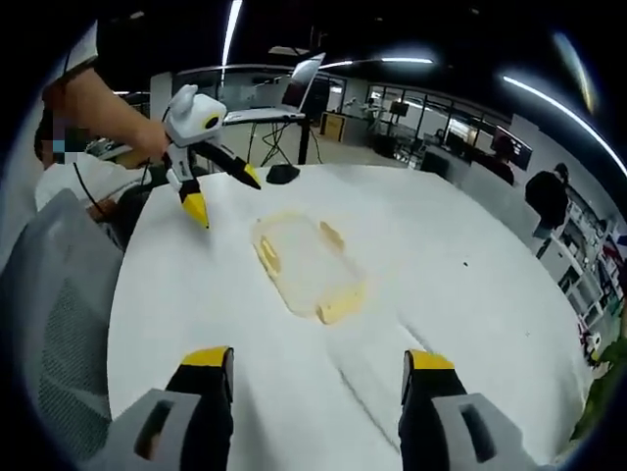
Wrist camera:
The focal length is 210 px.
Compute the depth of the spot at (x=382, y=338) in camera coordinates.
roughly 0.209 m

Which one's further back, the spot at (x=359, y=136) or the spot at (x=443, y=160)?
the spot at (x=359, y=136)

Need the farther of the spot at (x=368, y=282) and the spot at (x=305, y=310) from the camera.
the spot at (x=368, y=282)

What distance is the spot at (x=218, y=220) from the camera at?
roughly 0.334 m

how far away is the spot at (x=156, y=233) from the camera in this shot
roughly 0.286 m

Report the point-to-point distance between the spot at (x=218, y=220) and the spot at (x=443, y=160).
roughly 4.112 m

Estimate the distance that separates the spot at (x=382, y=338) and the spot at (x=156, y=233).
roughly 0.387 m

